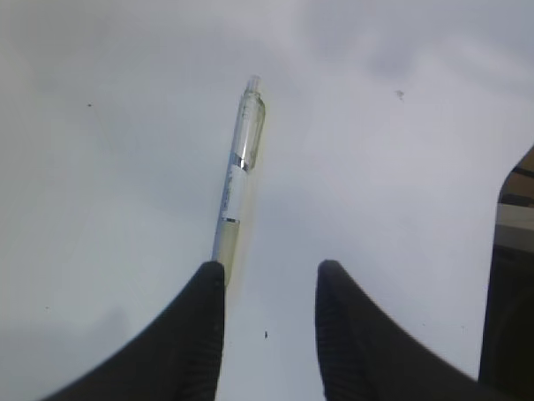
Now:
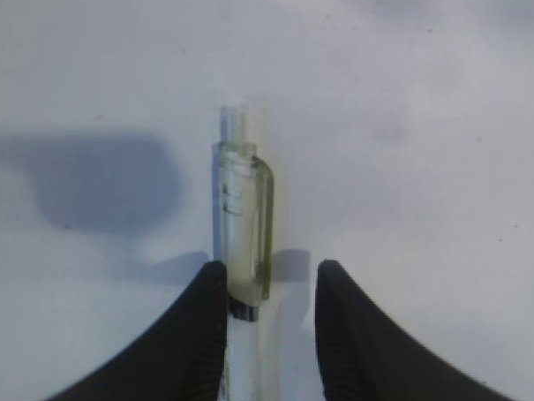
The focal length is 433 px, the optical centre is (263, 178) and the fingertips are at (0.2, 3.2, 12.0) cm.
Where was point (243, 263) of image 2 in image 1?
[247, 140]
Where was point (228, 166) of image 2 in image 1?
[247, 98]
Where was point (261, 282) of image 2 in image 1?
[252, 159]
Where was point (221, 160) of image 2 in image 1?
[245, 96]
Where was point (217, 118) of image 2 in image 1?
[246, 79]
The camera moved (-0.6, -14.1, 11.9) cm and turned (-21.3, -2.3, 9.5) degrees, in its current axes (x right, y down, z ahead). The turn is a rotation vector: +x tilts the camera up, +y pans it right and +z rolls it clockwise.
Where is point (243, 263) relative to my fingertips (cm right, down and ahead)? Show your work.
Match in image 1: (247, 140)
Lens distortion: small
Corrected for the turn = (247, 140) rotated by (21.3, 2.3, -9.5) degrees = (243, -33)
Shift in y = -33 - 263 = -296 px
Pixels from centre = -33 - 178 = -211 px
Depth = (focal length * move down - pixels from centre * move ahead) / shift = (433 * (-14.1) - (-211) * 11.9) / (-296) = (-6105.3 - (-2510.9)) / (-296) = -3594.4 / (-296) = 12.1 cm
Right of the camera = (x - centre x) * depth / focal length = (243 - 263) * 12.1 / 433 = -0.6 cm
Down from the camera = (y - centre y) * depth / focal length = (263 - 178) * 12.1 / 433 = 2.4 cm
Offset = (right, down, depth) - fingertips = (-0.6, 2.4, 12.1) - (0.2, 3.2, 12.0) = (-0.8, -0.8, 0.1) cm
Is that point where the fingertips would close? yes
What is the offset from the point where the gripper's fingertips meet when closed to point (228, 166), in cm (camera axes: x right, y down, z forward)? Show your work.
Match in image 1: (247, 98)
Lens distortion: small
Corrected for the turn = (247, 98) rotated by (21.3, 2.3, -9.5) degrees = (234, -86)
Shift in y = -86 - 166 = -252 px
Pixels from centre = -86 - 178 = -264 px
Depth = (focal length * move down - pixels from centre * move ahead) / shift = (433 * (-14.1) - (-264) * 11.9) / (-252) = (-6105.3 - (-3141.6)) / (-252) = -2963.7 / (-252) = 11.8 cm
Right of the camera = (x - centre x) * depth / focal length = (228 - 263) * 11.8 / 433 = -1.0 cm
Down from the camera = (y - centre y) * depth / focal length = (166 - 178) * 11.8 / 433 = -0.3 cm
Offset = (right, down, depth) - fingertips = (-1.0, -0.3, 11.8) - (0.2, 3.2, 12.0) = (-1.2, -3.5, -0.2) cm
Is that point where the fingertips would close? no
